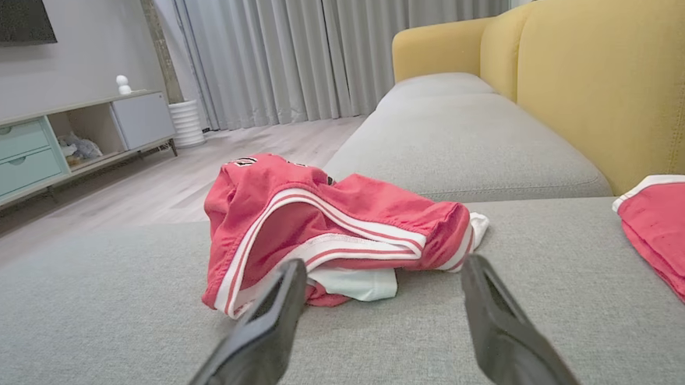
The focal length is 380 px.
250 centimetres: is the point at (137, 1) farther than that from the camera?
yes

